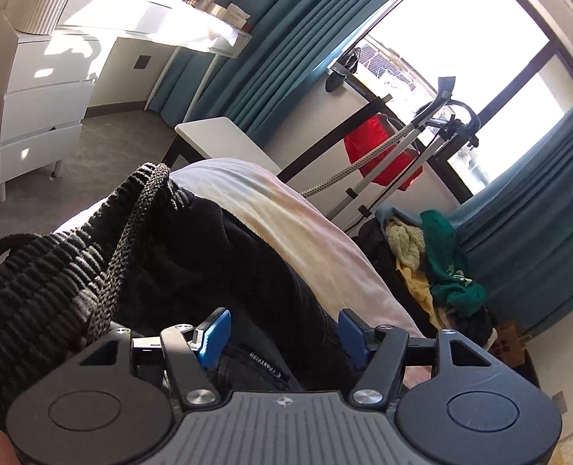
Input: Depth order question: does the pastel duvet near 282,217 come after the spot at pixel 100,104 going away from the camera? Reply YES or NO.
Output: NO
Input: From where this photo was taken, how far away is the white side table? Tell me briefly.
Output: 4 ft from the camera.
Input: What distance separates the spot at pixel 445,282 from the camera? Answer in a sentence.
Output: The spot at pixel 445,282 sits about 4 ft away.
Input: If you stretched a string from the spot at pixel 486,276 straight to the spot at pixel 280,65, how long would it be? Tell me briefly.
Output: Looks like 6 ft.
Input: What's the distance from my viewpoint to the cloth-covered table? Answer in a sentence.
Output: The camera can't see the cloth-covered table from here.
